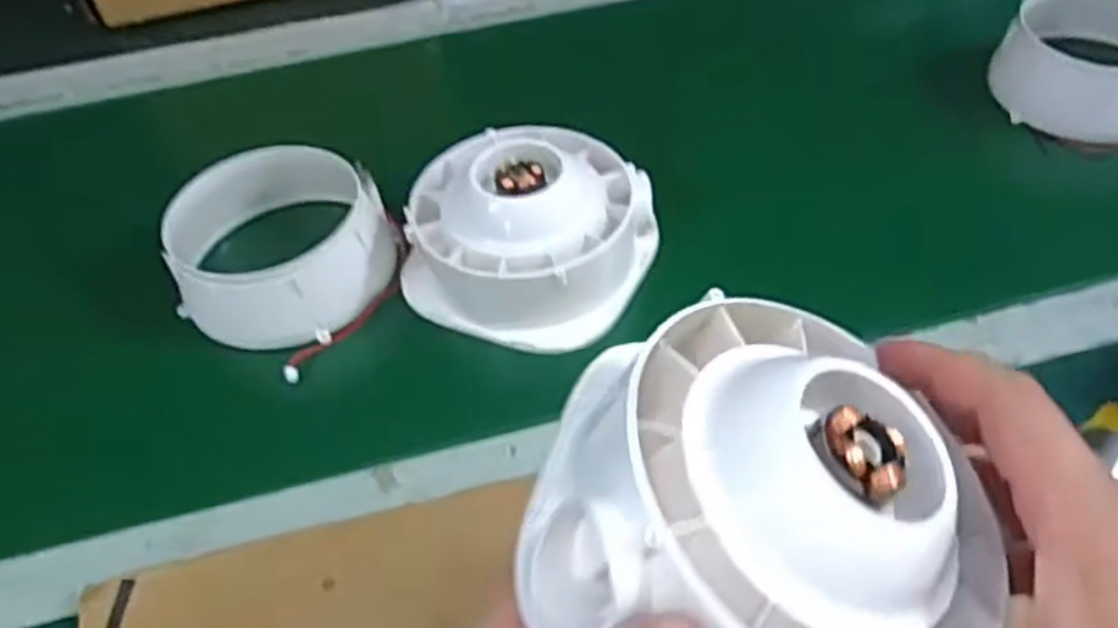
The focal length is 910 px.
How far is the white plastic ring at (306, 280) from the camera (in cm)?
53.0
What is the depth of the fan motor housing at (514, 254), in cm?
53.4
